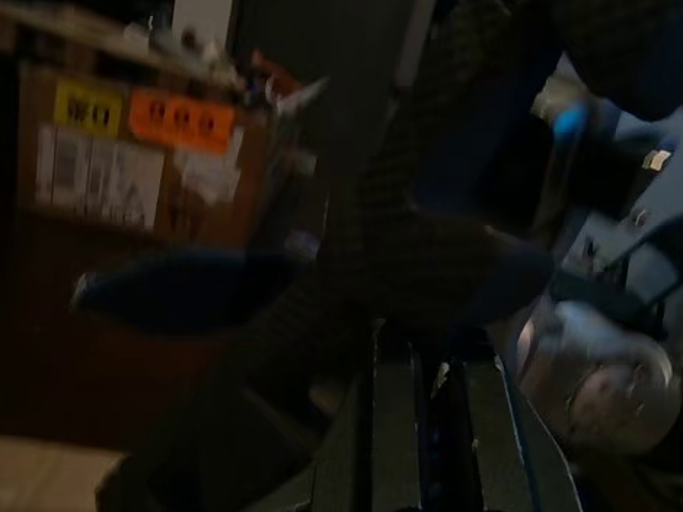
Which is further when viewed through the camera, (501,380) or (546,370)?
(546,370)

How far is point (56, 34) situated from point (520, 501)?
79.4 centimetres

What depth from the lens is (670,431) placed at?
0.28 m

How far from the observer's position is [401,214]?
0.307ft

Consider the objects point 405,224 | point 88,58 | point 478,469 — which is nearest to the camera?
point 478,469

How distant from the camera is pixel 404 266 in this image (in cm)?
9.1

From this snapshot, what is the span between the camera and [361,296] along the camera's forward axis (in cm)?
10.0

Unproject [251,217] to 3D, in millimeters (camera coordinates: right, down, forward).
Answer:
(-116, -51, 771)

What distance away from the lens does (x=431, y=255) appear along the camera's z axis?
0.09 meters

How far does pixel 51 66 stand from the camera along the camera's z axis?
716mm

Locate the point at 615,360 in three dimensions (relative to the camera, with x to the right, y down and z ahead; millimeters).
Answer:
(128, 49, 270)

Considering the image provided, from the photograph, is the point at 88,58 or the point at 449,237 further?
the point at 88,58

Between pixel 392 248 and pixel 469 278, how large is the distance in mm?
14

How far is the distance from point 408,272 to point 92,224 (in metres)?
0.74

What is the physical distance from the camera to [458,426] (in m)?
0.08

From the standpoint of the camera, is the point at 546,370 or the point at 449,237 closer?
the point at 449,237

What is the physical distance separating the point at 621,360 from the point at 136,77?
655 millimetres

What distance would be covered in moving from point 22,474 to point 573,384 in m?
0.29

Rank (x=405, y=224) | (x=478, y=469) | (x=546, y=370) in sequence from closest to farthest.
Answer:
(x=478, y=469)
(x=405, y=224)
(x=546, y=370)

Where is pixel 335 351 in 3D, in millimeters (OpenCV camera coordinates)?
(-1, 22, 137)

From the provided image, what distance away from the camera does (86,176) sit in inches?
29.26

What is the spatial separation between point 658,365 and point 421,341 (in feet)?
0.75

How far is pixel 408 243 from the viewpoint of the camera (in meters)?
0.09
